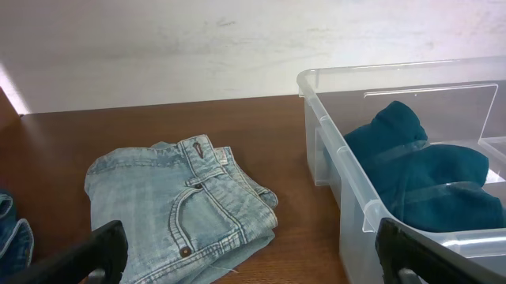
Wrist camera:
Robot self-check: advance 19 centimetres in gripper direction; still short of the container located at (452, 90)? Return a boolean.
true
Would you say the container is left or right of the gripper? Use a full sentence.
With respect to the fingers, the container is located on the right.
